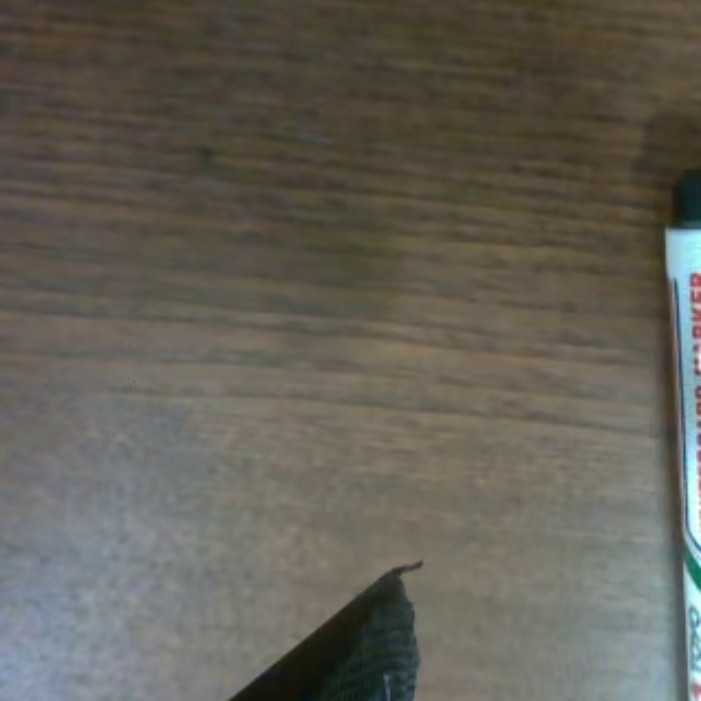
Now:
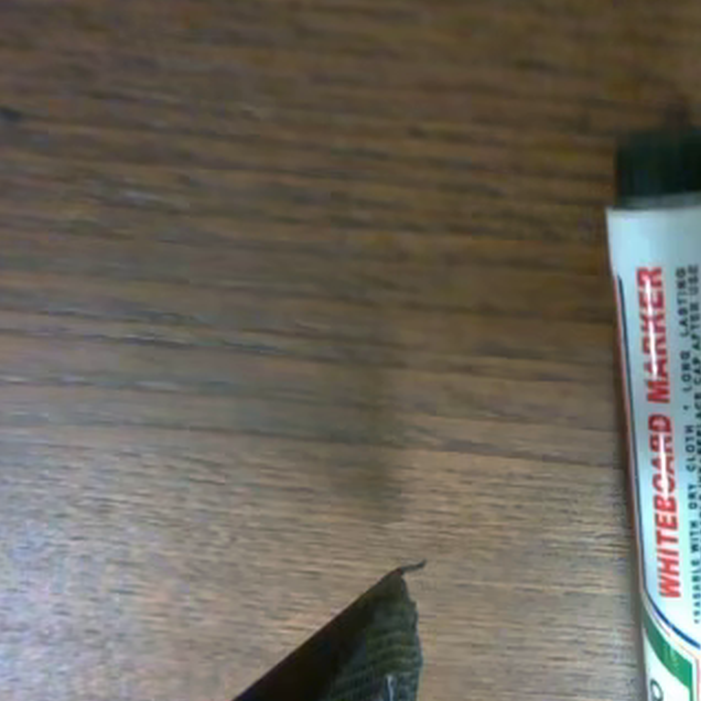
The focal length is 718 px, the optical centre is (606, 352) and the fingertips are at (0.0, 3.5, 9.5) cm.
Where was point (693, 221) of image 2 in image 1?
out of view
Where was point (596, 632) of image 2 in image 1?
[642, 576]
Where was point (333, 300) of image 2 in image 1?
[443, 298]
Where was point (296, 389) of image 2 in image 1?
[408, 368]
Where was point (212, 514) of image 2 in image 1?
[333, 471]
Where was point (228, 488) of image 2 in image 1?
[347, 449]
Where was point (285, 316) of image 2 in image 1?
[404, 309]
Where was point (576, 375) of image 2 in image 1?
[633, 359]
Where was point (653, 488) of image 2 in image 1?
[697, 444]
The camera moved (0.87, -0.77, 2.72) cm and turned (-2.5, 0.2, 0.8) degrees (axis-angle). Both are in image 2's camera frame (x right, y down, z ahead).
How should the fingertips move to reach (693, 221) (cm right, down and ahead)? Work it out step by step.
Same point in image 1: out of view, so can't triangulate
Estimated depth: about 8.2 cm
Right of the camera = (x - centre x) * depth / focal length = (693 - 606) * 8.2 / 718 = 1.0 cm
Down from the camera = (y - centre y) * depth / focal length = (221 - 352) * 8.2 / 718 = -1.5 cm
Offset = (right, down, depth) - fingertips = (1.0, -1.5, 8.2) - (0.0, 3.5, 9.5) = (1.0, -5.0, -1.3) cm
Between the fingers? no
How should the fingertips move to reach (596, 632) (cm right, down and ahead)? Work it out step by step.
Same point in image 1: (642, 576)
Lens distortion: small
With the camera's turn undone = (642, 576) rotated by (2.5, -0.2, -0.8) degrees = (642, 542)
Disparity in y = 542 - 632 = -90 px
Pixels from centre = 542 - 352 = 190 px
Depth = (focal length * move down - pixels from centre * move ahead) / disparity = (718 * (-0.77) - 190 * 2.72) / (-90) = (-552.86 - 516.8) / (-90) = -1069.66 / (-90) = 11.9 cm
Right of the camera = (x - centre x) * depth / focal length = (596 - 606) * 11.9 / 718 = -0.2 cm
Down from the camera = (y - centre y) * depth / focal length = (632 - 352) * 11.9 / 718 = 4.6 cm
Offset = (right, down, depth) - fingertips = (-0.2, 4.6, 11.9) - (0.0, 3.5, 9.5) = (-0.2, 1.1, 2.4) cm
Between the fingers? no
